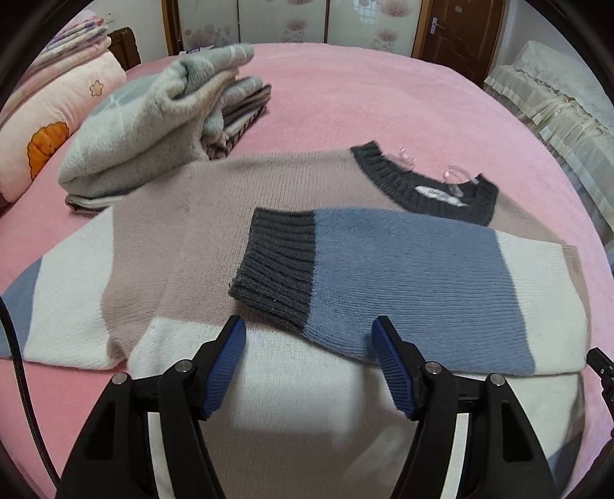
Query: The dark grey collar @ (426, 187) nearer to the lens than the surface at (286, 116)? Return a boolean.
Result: True
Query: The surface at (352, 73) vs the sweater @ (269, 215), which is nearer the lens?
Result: The sweater @ (269, 215).
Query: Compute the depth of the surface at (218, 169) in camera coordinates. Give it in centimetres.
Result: 18.1 centimetres.
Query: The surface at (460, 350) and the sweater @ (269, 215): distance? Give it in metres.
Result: 0.156 metres.
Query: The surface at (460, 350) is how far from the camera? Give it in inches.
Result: 4.4 inches.
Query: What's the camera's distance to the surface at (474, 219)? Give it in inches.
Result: 7.3 inches.
